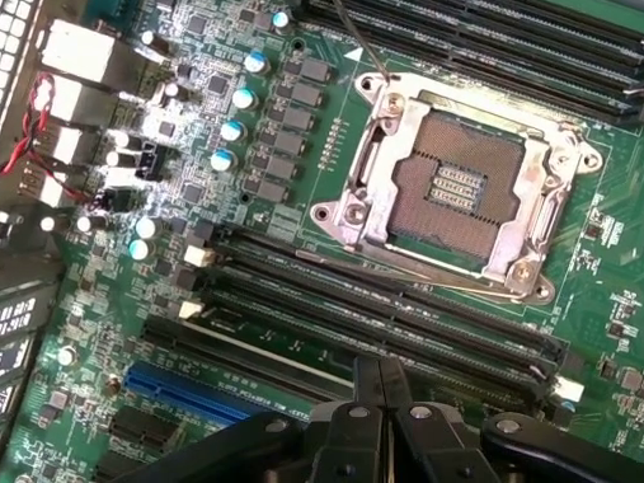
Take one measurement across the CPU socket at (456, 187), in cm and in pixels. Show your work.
True span ≈ 8.3 cm
Opposite edges: (357, 152), (556, 222)
Apparent span = √((556 − 357)² + (222 − 152)²) = 211 px
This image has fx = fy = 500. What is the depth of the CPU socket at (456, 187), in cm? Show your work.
Distance from the camera = focal length × true span / apparent span = 500 × 8.3 / 211 = 19.7 cm
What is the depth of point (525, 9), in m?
0.196
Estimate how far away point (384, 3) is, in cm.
20.0
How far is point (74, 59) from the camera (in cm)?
18.1
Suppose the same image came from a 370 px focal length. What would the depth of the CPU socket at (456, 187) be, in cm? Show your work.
Distance from the camera = focal length × true span / apparent span = 370 × 8.3 / 211 = 14.6 cm
